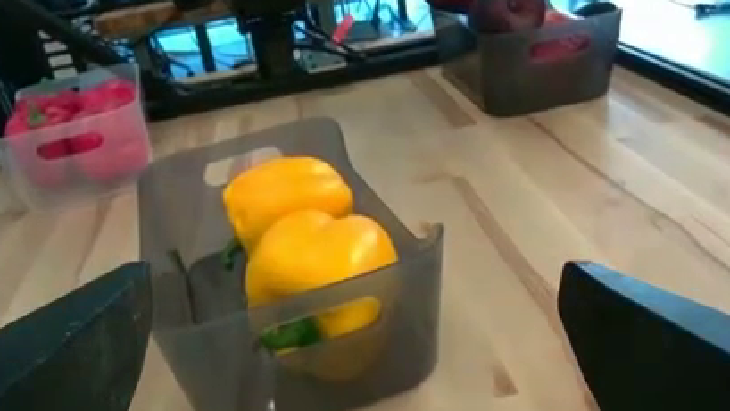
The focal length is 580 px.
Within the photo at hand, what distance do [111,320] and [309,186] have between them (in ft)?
0.86

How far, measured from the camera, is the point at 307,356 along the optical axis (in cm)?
25.6

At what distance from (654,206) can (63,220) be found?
47.4cm

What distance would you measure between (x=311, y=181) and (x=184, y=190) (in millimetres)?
102

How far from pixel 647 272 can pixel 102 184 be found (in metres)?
0.46

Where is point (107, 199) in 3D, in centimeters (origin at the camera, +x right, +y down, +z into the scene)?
(-24.3, -0.6, 53.0)

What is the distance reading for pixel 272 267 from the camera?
26.7 centimetres

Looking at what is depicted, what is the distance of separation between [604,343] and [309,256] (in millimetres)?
182

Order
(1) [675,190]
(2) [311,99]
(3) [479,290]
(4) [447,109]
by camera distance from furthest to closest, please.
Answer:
(2) [311,99] → (4) [447,109] → (1) [675,190] → (3) [479,290]

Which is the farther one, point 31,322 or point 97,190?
point 97,190

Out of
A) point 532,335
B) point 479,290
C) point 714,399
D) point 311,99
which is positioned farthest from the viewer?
point 311,99

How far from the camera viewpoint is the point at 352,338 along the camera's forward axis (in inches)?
10.28

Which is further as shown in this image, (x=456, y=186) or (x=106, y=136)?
(x=106, y=136)

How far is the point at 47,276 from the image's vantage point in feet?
1.39

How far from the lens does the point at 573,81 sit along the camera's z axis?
0.57m

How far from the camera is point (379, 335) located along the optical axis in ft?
0.87

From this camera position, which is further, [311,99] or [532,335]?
[311,99]

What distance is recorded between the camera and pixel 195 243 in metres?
0.41

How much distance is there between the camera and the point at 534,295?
1.122 ft

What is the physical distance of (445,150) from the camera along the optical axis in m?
0.52

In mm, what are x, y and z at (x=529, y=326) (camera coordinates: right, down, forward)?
(88, 65, 321)

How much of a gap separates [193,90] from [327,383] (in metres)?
0.55

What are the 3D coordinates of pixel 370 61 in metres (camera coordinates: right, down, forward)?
(0.006, -0.184, 0.744)
